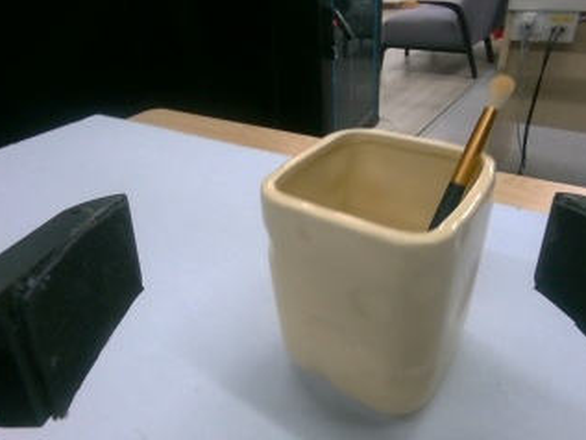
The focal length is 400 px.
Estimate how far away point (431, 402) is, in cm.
20.1
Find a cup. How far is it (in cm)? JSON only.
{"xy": [370, 293], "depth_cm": 15.0}
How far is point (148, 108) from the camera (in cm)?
144.6
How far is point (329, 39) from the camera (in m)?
1.457
